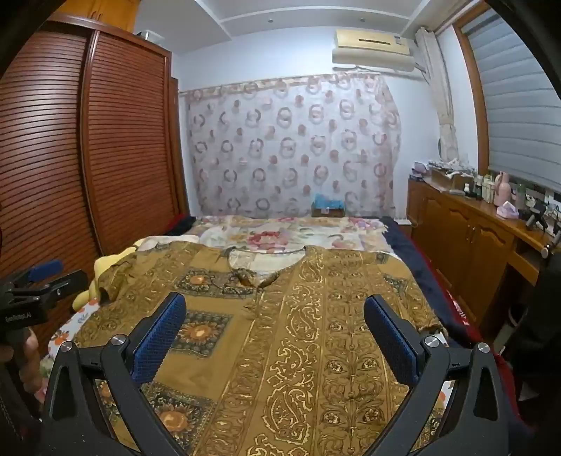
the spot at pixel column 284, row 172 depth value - 216.3 cm.
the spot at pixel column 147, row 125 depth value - 102.9 cm.
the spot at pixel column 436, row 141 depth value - 169.9 cm.
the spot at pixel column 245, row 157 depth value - 215.7 cm.
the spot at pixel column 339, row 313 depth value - 30.3 cm.
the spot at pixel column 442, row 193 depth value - 130.3 cm.
